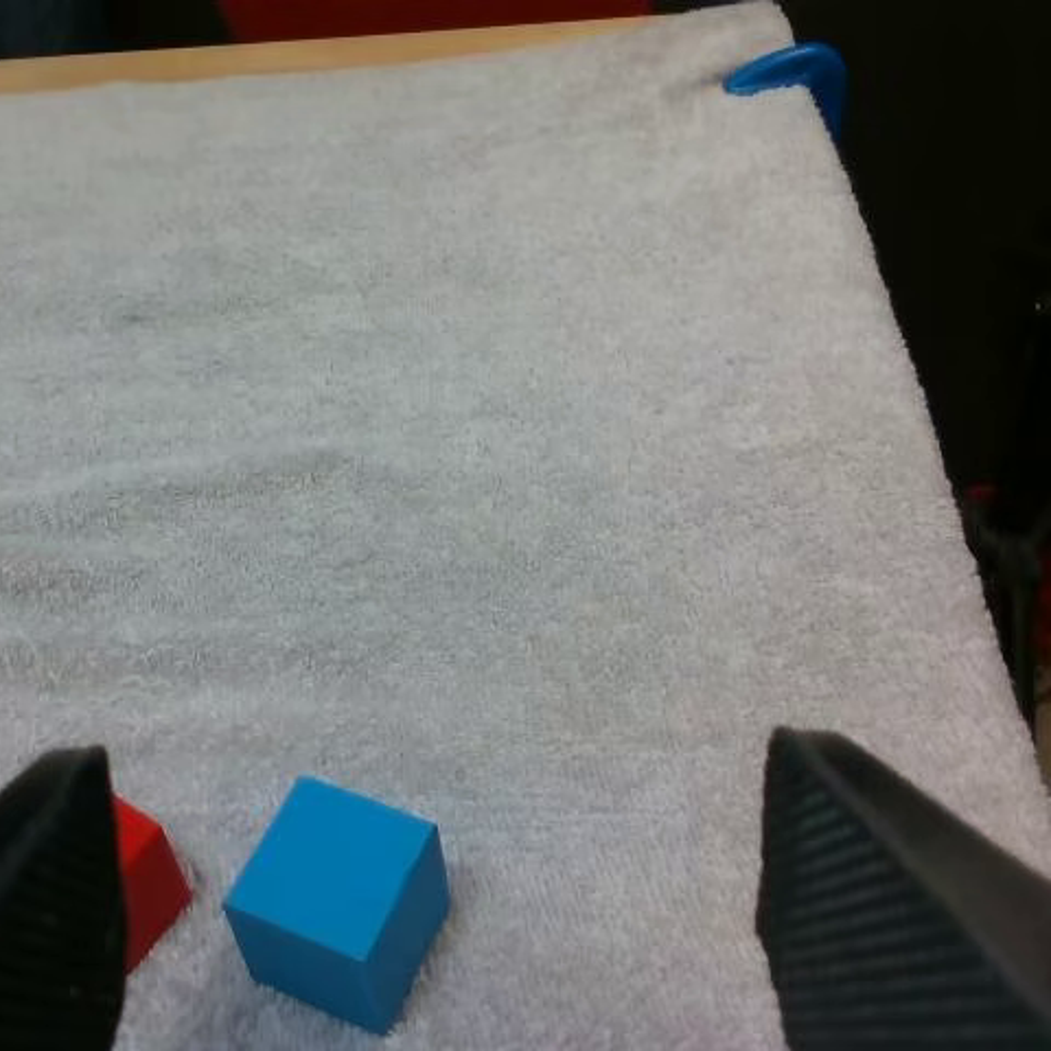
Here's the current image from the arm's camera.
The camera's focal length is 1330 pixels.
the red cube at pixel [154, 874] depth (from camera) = 33 cm.
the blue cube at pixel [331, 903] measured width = 5 cm.
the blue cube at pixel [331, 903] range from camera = 31 cm.
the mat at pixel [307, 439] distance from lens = 47 cm.
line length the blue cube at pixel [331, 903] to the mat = 20 cm.
